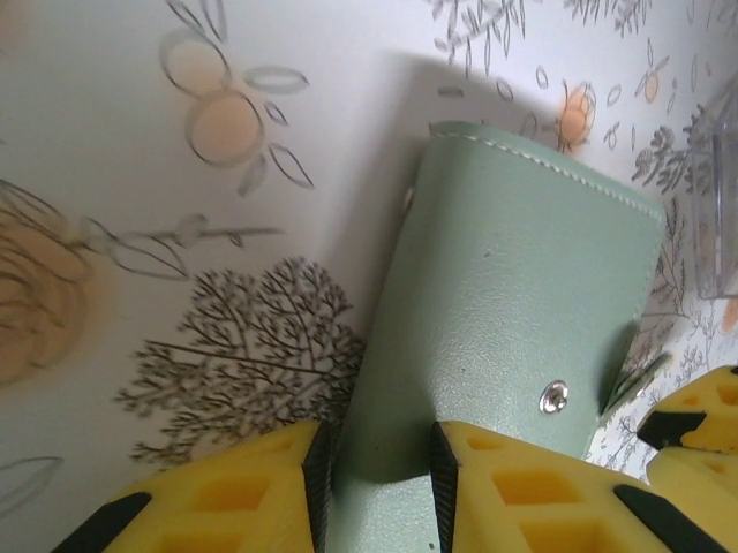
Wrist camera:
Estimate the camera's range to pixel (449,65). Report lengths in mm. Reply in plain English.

The camera sees pixel (449,65) at a depth of 98 millimeters.

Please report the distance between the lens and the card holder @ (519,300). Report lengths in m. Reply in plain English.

From where the picture was taken, the card holder @ (519,300) is about 0.094 meters away.

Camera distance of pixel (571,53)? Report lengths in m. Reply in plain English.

Pixel (571,53) is at a depth of 0.123 meters.

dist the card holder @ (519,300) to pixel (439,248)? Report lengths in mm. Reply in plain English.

Between the card holder @ (519,300) and pixel (439,248), the distance is 22 millimeters.

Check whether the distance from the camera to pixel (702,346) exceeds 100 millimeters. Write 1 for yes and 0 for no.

1

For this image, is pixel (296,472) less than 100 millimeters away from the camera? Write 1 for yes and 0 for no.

1

